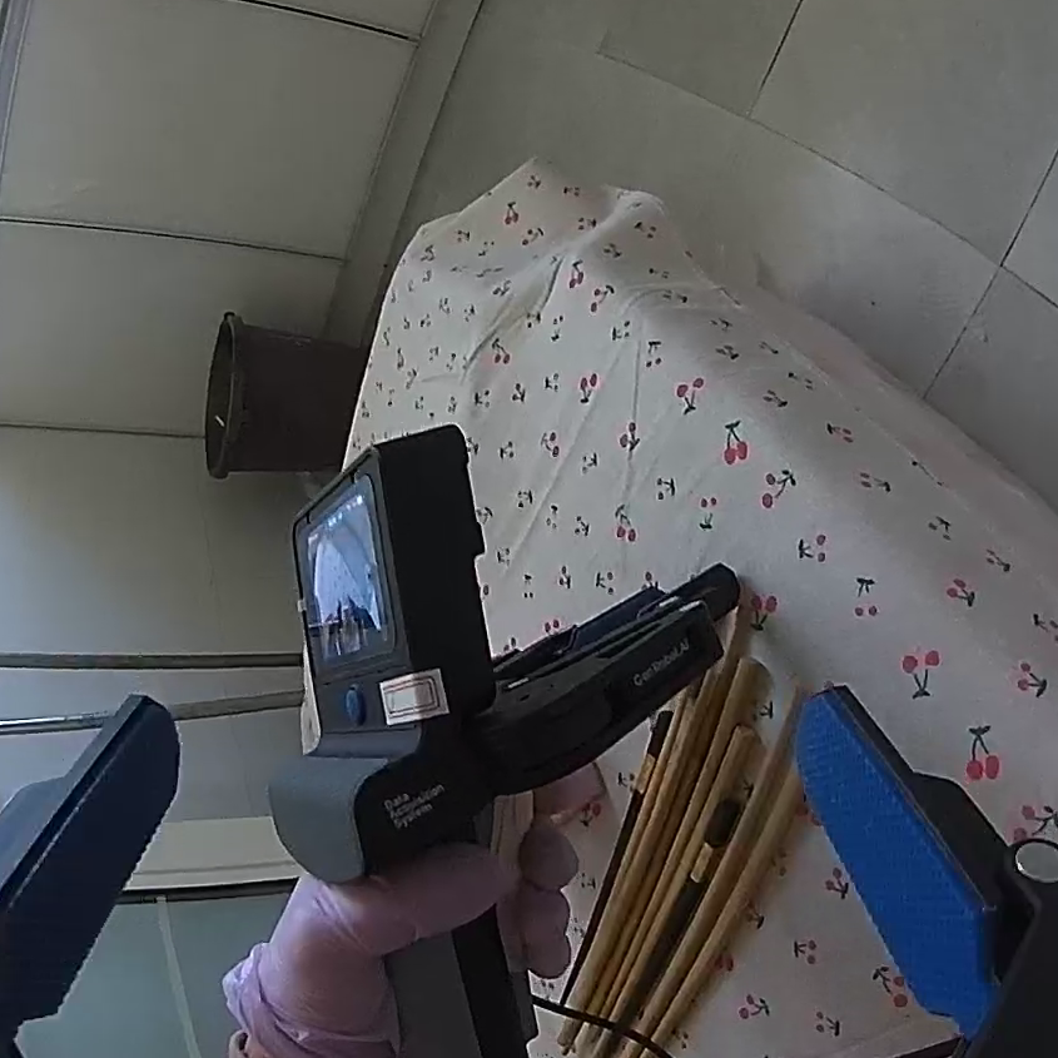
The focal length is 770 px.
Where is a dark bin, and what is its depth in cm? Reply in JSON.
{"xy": [284, 392], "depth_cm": 111.7}
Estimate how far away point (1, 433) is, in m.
1.210
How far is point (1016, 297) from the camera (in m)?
0.408
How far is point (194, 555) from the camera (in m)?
1.177
